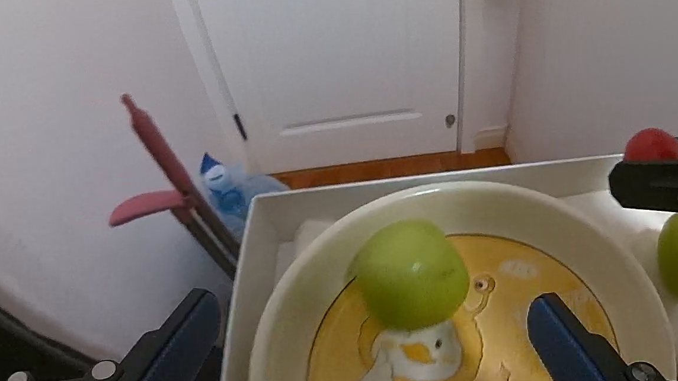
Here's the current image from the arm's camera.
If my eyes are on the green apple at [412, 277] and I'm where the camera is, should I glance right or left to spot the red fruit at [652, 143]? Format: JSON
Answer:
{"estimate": "right"}
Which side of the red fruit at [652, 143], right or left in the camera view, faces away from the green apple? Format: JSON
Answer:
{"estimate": "right"}
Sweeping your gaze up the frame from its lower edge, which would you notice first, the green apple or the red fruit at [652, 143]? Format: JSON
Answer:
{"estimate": "the green apple"}
